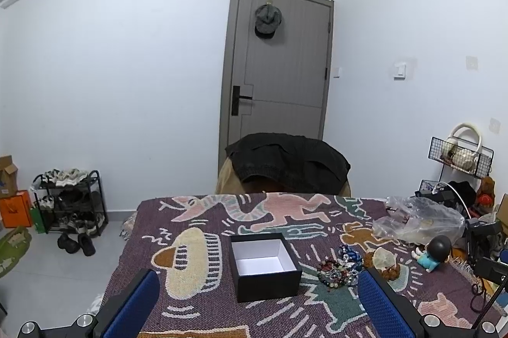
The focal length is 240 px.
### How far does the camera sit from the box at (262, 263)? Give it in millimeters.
460 millimeters

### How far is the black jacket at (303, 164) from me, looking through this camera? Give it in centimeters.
90.0 centimeters

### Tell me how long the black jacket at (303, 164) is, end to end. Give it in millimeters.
492 millimeters

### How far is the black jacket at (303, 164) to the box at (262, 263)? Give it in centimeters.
54.0 centimeters

